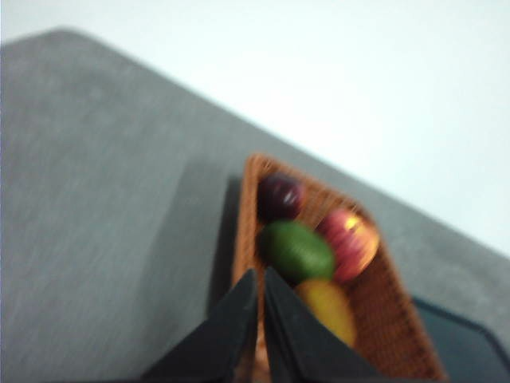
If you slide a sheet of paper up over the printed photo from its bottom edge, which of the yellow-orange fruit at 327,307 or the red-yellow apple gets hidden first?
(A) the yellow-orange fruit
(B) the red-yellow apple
A
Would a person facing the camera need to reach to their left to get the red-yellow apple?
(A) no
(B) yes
B
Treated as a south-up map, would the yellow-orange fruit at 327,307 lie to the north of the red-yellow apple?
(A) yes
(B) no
A
